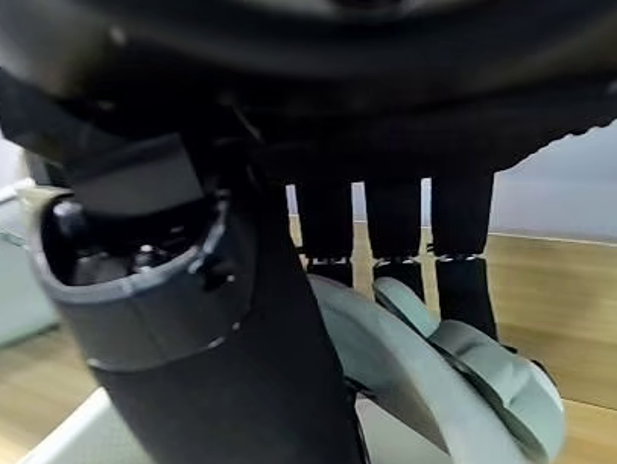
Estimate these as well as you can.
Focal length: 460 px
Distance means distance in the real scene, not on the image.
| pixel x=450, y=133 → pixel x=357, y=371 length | 6.1 centimeters |
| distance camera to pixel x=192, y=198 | 6.0 centimeters |
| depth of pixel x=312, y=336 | 6.9 centimeters |
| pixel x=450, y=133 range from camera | 6.3 centimeters |
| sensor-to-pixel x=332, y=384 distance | 7.2 centimeters |
